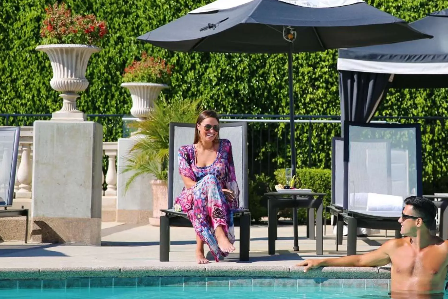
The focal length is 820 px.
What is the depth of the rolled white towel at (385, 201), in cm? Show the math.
Edge pixels: (367, 201), (403, 204)
Real size ≈ 31.8 cm
Size in pixels = √((403 - 367)² + (204 - 201)²) = 36 px
Distance from the camera = focal length × real size / size in pixels = 820 × 31.8 / 36 = 724.3 cm
